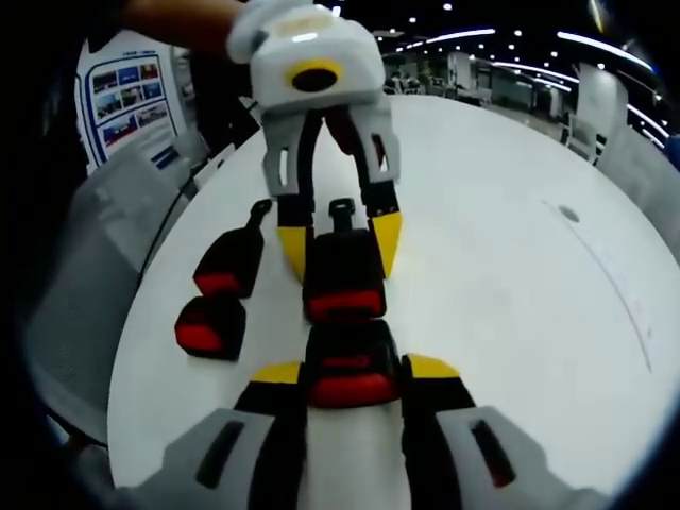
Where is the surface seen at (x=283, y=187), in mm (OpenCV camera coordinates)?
(-44, -50, 144)

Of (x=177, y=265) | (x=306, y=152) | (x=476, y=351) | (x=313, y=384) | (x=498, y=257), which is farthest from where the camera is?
(x=177, y=265)

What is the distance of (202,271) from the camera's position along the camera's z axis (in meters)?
0.15

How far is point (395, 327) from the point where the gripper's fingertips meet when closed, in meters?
0.04

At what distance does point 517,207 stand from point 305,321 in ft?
0.91

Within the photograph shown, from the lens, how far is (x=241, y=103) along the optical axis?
2.482ft

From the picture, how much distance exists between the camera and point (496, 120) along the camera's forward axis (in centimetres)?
62.8

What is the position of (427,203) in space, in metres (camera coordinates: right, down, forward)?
(0.090, -0.064, 0.235)

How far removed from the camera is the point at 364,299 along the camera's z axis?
124 mm

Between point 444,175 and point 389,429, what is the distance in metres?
0.30

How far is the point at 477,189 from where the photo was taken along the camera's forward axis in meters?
0.25

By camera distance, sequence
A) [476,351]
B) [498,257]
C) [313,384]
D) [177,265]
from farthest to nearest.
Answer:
[177,265]
[498,257]
[476,351]
[313,384]

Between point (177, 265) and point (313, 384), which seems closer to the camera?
point (313, 384)

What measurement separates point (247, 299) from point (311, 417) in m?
0.11

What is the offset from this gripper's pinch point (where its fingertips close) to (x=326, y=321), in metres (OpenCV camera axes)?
(-0.016, -0.026, 0.003)

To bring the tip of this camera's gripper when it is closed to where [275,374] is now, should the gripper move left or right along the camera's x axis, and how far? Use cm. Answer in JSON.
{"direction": "left", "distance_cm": 3.5}

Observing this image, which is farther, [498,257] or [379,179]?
[498,257]

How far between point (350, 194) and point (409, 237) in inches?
4.00

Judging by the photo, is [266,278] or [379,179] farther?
[266,278]

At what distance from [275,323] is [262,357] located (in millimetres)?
28

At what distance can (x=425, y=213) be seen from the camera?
0.732 ft

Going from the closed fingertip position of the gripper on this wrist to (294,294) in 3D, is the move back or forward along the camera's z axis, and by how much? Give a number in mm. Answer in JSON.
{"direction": "forward", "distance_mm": 44}

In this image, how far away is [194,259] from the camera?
218mm

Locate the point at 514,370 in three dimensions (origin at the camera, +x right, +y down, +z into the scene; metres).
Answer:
(0.110, 0.072, 0.103)

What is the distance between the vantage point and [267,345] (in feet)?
0.47

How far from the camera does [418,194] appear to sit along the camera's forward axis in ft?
0.82

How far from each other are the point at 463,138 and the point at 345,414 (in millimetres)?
551
